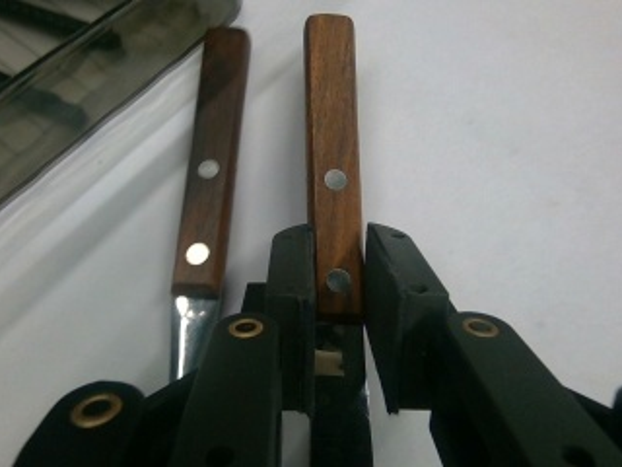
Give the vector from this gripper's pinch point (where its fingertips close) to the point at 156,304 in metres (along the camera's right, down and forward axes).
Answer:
(-0.050, 0.013, 0.005)

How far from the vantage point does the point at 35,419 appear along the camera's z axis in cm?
10.5

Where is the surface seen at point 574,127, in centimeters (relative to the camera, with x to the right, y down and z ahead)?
(9.5, -3.8, 15.4)

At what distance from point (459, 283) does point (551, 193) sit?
4.8cm

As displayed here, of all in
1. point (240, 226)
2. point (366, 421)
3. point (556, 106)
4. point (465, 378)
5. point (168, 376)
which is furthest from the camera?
point (556, 106)

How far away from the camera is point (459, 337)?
0.220 feet

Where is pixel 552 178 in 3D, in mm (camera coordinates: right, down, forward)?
(82, -19, 144)

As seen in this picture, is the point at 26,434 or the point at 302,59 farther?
the point at 302,59

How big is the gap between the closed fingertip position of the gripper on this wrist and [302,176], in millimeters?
37

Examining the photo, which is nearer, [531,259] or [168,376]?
[168,376]

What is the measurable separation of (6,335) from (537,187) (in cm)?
16.8

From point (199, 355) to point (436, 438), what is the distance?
6.3 centimetres

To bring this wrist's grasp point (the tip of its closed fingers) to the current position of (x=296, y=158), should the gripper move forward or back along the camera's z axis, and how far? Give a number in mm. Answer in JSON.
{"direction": "forward", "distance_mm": 28}

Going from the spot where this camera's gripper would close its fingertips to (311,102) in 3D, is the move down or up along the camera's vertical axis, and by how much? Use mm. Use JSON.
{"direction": "up", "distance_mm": 42}

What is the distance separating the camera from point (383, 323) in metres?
0.082

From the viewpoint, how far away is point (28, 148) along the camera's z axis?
0.397ft

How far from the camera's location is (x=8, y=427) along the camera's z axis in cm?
10.3

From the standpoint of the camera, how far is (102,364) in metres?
0.111

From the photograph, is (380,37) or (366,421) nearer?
(366,421)

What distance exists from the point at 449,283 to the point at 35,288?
121 mm

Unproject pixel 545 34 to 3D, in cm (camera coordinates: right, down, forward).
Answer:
(9.5, -8.1, 17.2)

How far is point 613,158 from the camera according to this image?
15.0 cm

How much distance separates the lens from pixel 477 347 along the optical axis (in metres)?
0.065

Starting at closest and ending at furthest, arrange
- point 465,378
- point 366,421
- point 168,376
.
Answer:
point 465,378
point 366,421
point 168,376

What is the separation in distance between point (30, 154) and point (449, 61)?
5.88 inches

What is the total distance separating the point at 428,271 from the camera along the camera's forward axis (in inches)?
3.18

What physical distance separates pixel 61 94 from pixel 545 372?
0.442ft
